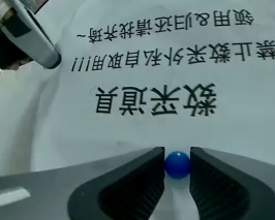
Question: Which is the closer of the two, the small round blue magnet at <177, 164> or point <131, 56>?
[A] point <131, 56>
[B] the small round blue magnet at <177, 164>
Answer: B

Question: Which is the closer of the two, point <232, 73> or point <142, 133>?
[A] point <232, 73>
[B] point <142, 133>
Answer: A

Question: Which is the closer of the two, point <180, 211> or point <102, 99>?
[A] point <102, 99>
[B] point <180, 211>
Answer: B

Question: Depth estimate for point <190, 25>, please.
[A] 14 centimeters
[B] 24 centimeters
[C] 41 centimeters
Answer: A

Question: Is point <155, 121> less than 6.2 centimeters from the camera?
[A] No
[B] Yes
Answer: A

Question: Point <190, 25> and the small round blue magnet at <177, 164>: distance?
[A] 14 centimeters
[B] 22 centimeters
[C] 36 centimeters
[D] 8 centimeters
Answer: A

